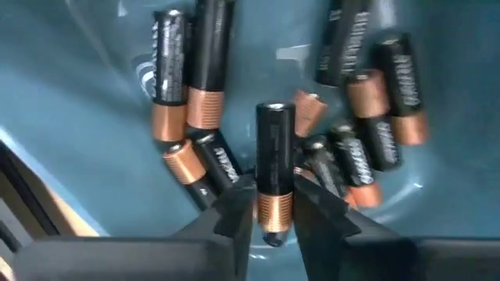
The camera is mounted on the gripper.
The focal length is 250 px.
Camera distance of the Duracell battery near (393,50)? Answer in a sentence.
That's 10 centimeters.
